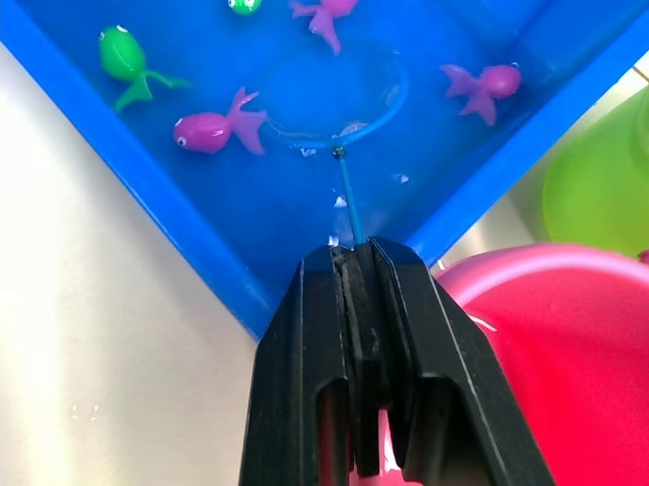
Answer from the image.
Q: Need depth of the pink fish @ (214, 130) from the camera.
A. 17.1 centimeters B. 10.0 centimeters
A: A
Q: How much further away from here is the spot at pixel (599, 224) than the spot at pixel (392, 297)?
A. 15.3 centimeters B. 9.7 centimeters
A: B
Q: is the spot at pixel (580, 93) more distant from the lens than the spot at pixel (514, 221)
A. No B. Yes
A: A
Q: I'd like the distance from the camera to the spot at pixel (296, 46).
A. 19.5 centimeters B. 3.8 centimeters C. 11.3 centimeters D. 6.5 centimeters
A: A
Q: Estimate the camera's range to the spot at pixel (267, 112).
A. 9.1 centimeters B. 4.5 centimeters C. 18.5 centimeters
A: C
